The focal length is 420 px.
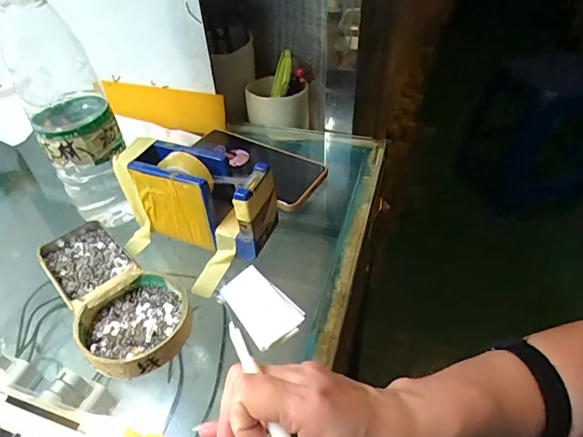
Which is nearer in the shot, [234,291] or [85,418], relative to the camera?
[85,418]

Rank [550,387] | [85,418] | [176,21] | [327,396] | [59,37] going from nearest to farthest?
[327,396], [85,418], [550,387], [176,21], [59,37]

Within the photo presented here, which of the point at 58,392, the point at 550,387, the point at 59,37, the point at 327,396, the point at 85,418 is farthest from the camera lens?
the point at 59,37

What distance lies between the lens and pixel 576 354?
1.041ft

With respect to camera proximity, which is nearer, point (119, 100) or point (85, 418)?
point (85, 418)

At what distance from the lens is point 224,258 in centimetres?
37.3

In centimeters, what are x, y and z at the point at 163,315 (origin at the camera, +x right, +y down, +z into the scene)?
(-10.3, 7.8, 33.4)

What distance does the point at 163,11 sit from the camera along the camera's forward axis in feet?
1.528

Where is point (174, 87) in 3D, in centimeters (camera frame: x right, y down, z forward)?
(-15.3, -17.0, 54.3)

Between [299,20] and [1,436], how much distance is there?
1.748 ft

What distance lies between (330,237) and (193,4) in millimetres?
369

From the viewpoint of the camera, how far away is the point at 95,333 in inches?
12.81

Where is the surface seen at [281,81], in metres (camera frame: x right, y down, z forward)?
(-0.013, -0.179, 0.543)

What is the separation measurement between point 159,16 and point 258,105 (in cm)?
15.3

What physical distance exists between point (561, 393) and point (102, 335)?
0.348 meters

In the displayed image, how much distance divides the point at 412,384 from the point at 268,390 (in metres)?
0.109

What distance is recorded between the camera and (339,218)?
65.1 centimetres

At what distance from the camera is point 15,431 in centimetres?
26.9

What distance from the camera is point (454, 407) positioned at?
26.3 centimetres

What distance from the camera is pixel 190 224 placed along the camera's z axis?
1.224ft

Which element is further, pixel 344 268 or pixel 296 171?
pixel 296 171

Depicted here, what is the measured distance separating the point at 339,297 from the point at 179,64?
0.351m

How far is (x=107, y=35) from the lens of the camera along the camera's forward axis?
0.515 meters
